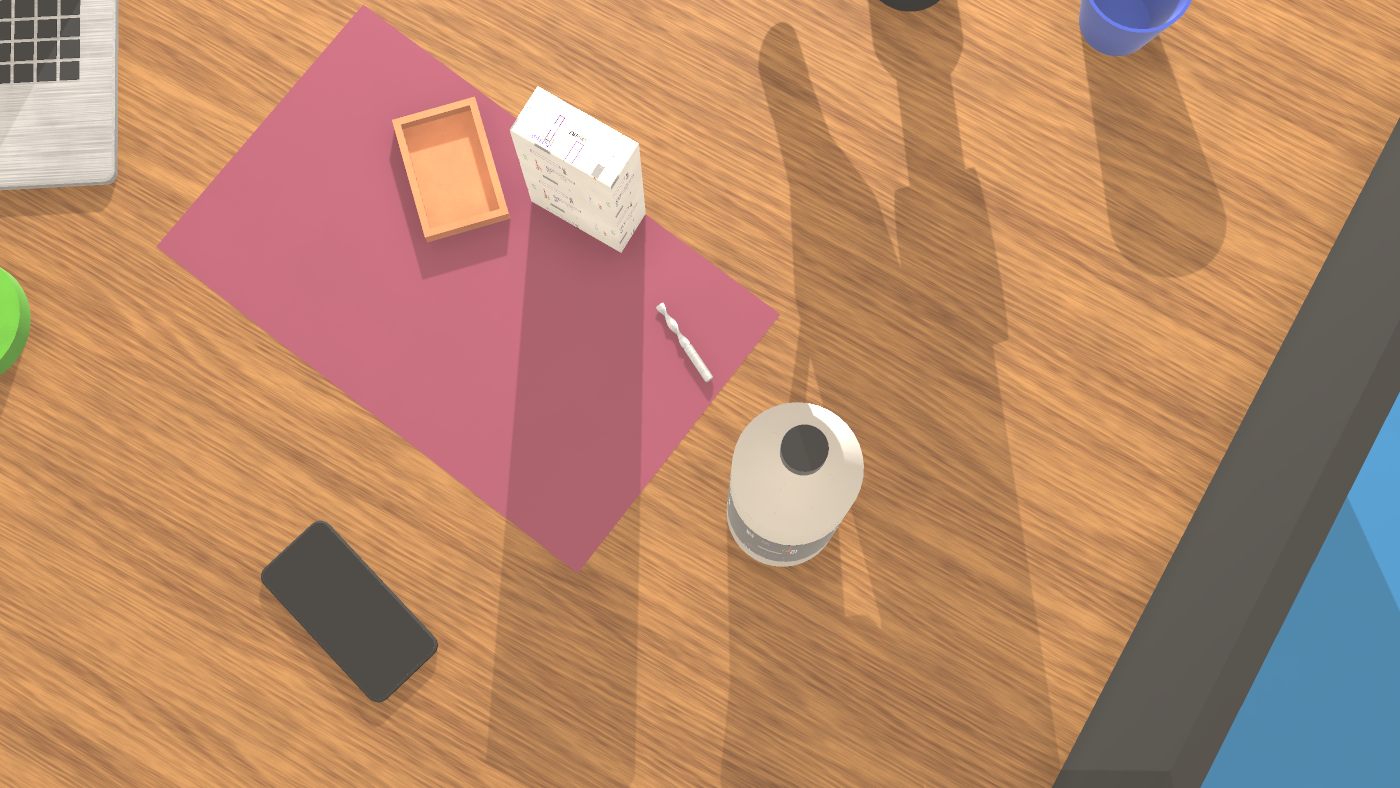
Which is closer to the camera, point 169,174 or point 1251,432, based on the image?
point 1251,432

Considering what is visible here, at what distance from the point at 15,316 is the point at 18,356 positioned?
36 millimetres

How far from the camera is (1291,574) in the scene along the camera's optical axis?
1098mm

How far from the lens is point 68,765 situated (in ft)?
4.56

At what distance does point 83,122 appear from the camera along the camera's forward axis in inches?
58.10

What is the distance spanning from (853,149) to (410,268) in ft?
1.24

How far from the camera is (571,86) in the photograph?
1.50 metres

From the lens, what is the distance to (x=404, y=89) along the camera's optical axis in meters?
1.49

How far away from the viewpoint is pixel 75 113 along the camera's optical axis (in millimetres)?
1477

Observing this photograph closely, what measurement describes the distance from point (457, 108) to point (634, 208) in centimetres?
18.1

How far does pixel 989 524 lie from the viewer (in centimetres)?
142.5

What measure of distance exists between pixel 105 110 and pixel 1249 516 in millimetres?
954

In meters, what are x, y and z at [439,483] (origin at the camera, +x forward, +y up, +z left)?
(1.431, -0.071, 0.207)

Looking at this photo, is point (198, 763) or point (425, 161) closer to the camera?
point (198, 763)

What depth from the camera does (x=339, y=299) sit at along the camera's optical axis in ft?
4.79

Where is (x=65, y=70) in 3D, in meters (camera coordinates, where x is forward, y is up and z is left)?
(1.483, 0.267, 0.524)
